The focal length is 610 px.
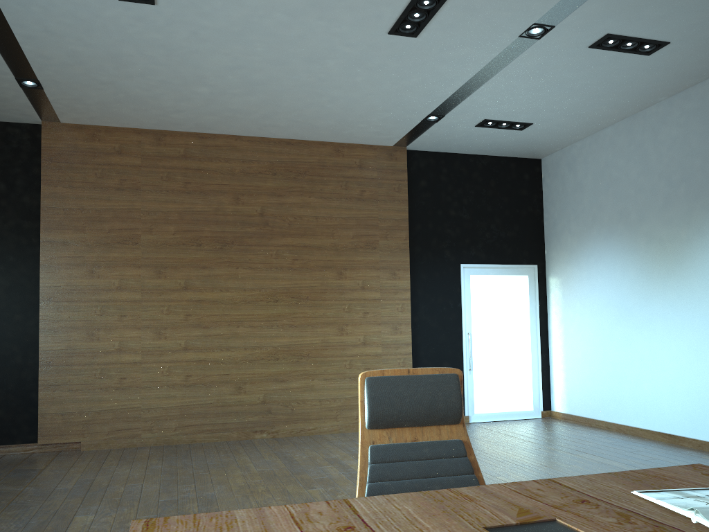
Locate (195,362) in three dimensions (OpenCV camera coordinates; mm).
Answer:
(-1880, 807, 7256)

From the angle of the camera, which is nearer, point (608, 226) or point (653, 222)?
point (653, 222)

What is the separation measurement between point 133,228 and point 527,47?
15.3 feet

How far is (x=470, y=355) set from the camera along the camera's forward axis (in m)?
8.34

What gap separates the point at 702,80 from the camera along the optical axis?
6175 millimetres

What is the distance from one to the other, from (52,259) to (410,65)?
175 inches

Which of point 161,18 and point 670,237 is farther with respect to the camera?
point 670,237

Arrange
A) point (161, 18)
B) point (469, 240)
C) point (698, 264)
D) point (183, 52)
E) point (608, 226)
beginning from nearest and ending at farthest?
point (161, 18), point (183, 52), point (698, 264), point (608, 226), point (469, 240)

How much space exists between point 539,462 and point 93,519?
3860 millimetres

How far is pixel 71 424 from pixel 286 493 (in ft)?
10.8

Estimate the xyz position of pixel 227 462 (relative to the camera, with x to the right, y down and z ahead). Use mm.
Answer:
(-1256, 1660, 6063)

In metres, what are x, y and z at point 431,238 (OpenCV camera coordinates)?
(1.04, -0.76, 8.33)

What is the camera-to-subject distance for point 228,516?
156 cm

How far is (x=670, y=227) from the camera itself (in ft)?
21.6

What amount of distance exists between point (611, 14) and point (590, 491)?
4.37 m

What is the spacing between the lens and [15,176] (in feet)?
22.7

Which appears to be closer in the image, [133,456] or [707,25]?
[707,25]

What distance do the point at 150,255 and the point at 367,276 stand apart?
2.67m

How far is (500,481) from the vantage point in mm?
5073

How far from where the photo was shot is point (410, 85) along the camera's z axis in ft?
20.2

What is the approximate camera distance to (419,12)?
15.6ft

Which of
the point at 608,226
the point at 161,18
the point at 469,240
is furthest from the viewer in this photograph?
the point at 469,240

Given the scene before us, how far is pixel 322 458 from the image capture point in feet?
20.1
